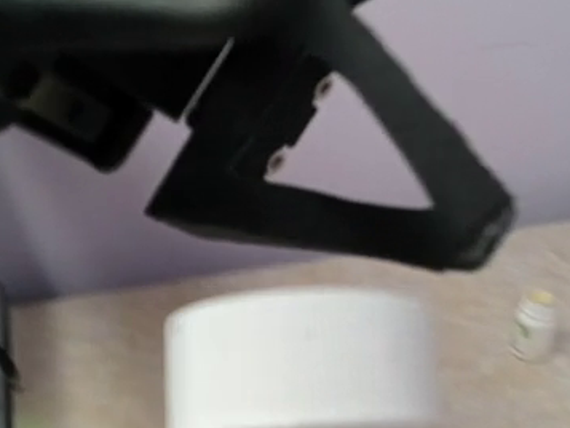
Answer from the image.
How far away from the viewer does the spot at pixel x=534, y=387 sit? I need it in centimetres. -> approximately 56.0 cm
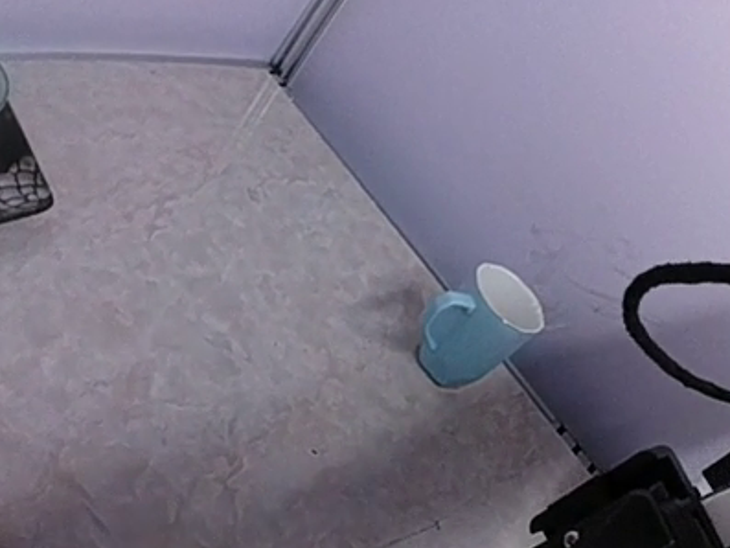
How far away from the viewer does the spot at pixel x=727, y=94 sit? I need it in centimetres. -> approximately 59.3 cm
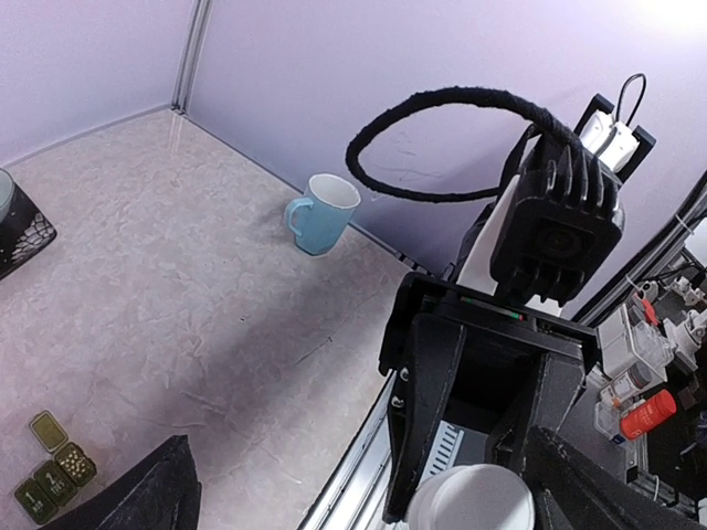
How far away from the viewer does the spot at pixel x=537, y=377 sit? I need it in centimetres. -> approximately 13.3 cm
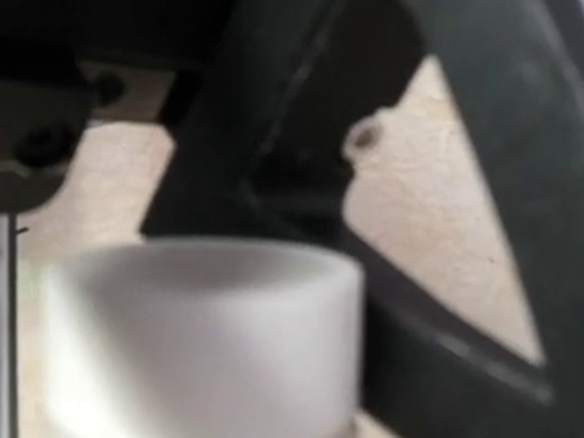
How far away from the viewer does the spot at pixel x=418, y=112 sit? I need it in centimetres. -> approximately 63.9 cm
